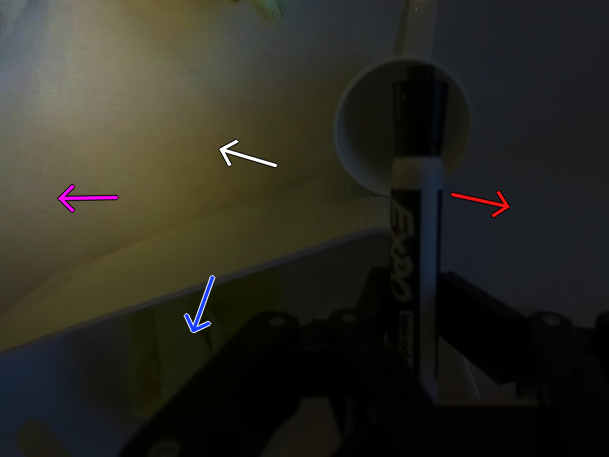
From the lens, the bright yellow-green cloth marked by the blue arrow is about 44.2cm away.
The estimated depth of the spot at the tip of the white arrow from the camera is 40.3cm.
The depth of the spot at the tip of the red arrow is 39.5cm.
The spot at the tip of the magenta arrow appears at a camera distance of 44.1cm.
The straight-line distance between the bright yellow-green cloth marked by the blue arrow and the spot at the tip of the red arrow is 30.5cm.
